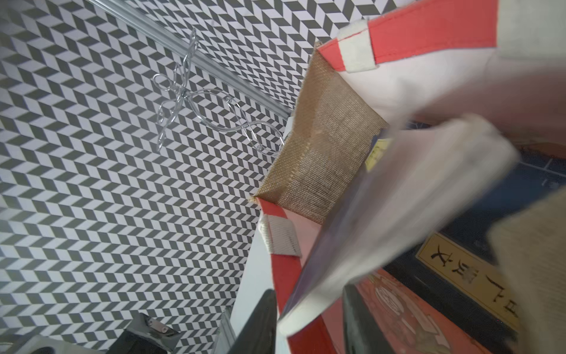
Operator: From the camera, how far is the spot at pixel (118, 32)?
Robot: The camera is 51.0 centimeters from the spot at pixel (118, 32).
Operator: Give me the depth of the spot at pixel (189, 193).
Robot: 62.7 centimeters.
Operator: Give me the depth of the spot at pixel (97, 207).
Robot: 51.5 centimeters or so.
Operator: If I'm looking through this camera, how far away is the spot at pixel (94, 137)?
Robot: It's roughly 50.2 centimeters from the lens.
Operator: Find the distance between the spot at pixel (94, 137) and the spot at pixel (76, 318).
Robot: 42.3 centimeters or so.
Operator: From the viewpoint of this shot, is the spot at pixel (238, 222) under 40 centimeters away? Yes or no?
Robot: no
